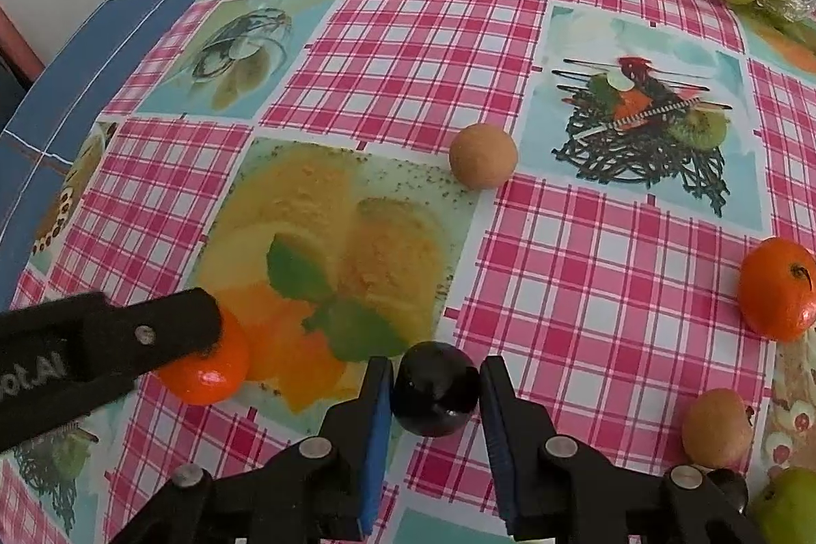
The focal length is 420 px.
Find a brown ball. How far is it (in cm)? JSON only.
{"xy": [480, 154], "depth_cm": 14.8}
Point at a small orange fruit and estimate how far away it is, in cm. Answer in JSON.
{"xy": [780, 286], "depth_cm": 10.6}
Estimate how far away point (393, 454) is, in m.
0.131
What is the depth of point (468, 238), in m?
0.158
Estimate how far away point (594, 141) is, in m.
0.167
